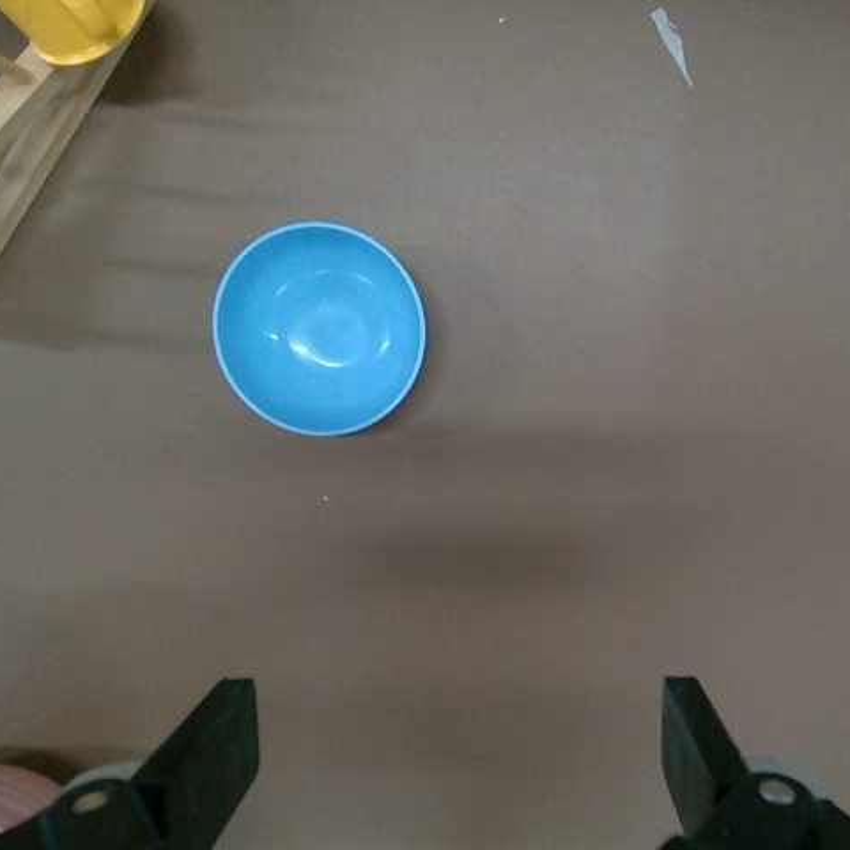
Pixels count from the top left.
[request] What planar move lines the claw up with the blue bowl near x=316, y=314, no forward motion? Answer in a sentence.
[reply] Go 12.0 centimetres to the left and 11.6 centimetres up.
[request] how far ahead of the gripper tips is the blue bowl along its axis
Tell me briefly.
[reply] About 31.9 centimetres along the axis.
